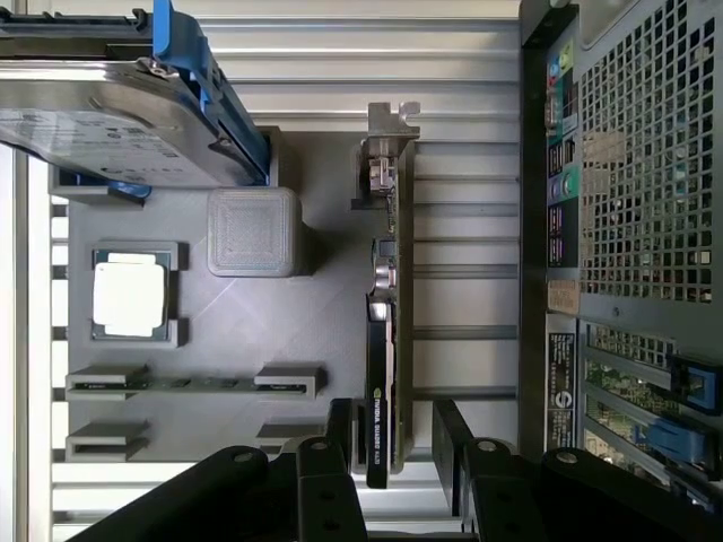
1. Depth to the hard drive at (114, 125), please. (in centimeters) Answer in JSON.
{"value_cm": 17.0}
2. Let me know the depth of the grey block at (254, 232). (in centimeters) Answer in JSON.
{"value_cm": 14.1}
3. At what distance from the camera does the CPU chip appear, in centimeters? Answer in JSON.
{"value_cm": 26.3}
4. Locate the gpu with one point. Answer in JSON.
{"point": [384, 340]}
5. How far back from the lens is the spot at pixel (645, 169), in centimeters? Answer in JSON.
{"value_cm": 17.5}
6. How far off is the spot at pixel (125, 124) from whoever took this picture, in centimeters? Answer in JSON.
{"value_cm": 16.9}
